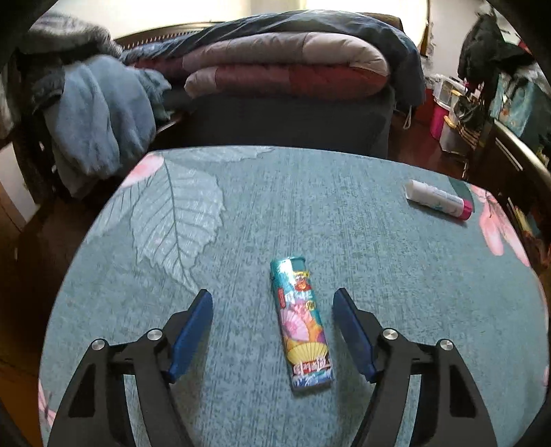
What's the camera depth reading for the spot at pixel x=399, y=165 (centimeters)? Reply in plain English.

The depth is 23.3 cm.

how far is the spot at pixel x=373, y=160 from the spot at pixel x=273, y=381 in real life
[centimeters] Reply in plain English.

Approximately 25.0 cm.

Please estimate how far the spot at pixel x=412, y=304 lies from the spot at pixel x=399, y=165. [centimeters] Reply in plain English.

Approximately 18.6 cm.

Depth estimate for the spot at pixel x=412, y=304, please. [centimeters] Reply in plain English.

11.7 cm, roughly.

